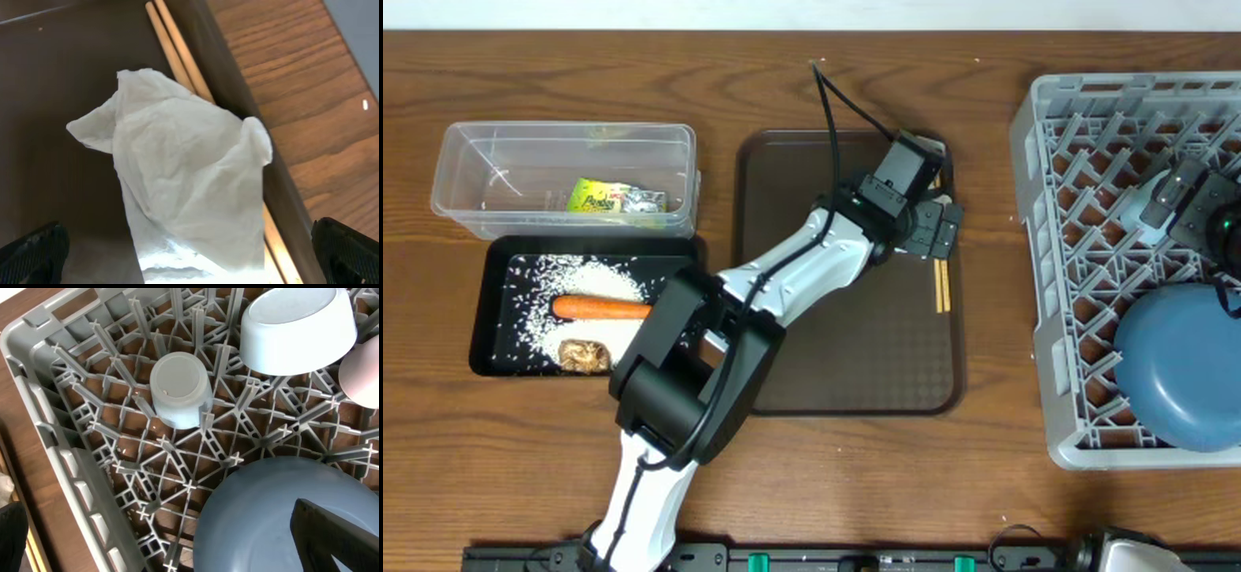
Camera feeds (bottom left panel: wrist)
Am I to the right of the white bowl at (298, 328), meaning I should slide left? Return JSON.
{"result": false}
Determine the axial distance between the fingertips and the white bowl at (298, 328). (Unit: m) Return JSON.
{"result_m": 0.179}
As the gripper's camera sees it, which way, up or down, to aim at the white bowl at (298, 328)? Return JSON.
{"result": "up"}
